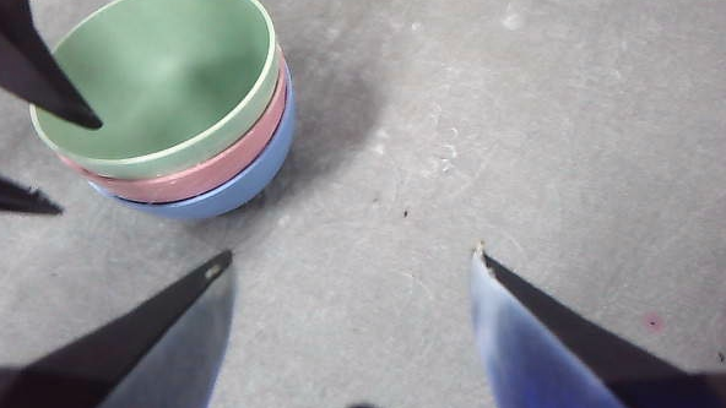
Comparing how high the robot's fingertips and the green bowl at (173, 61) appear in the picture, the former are lower.
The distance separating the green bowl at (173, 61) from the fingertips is 31.5 centimeters.
